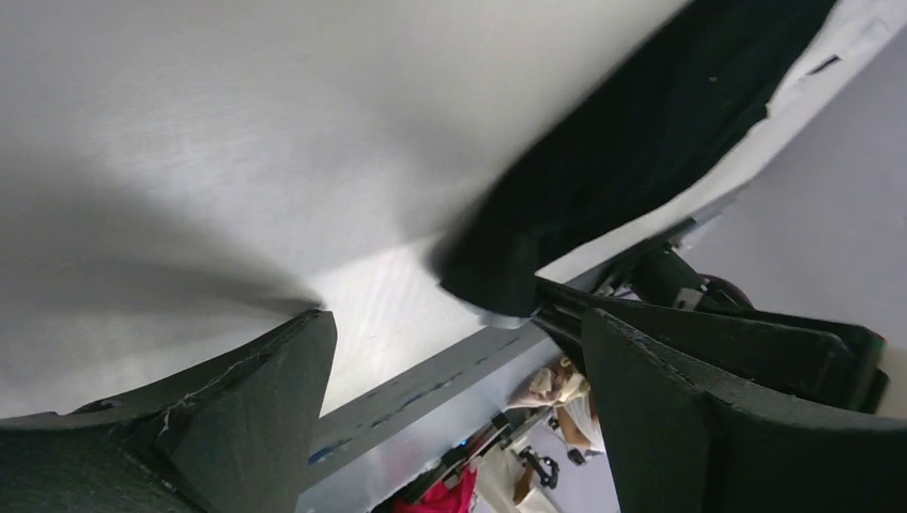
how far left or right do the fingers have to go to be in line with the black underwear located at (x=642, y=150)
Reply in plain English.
Should be 3.0 inches to the right.
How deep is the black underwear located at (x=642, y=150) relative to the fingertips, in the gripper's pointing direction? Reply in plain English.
3.0 inches.
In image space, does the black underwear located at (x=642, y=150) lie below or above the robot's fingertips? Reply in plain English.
In the frame, the black underwear located at (x=642, y=150) is above the robot's fingertips.
